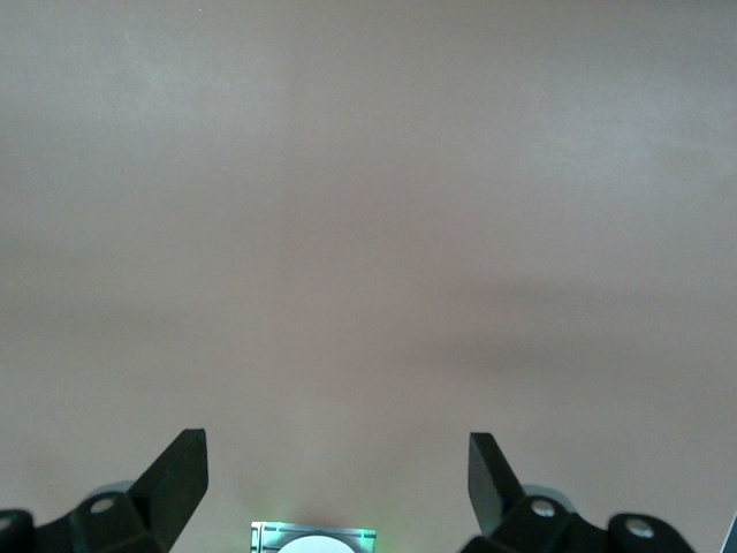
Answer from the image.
The camera sees pixel (694, 175) at a depth of five hundred eighty millimetres.
The range from the camera to pixel (540, 358) is six hundred forty-one millimetres.
In this photo, of pixel (236, 495) and pixel (373, 65), the one closer to the camera is pixel (373, 65).
In camera coordinates, pixel (640, 131) has a depth of five hundred sixty-four millimetres.
The z-distance from the camera to pixel (387, 422) is six hundred sixty-one millimetres.
The camera is separated from pixel (679, 480) by seven hundred two millimetres.
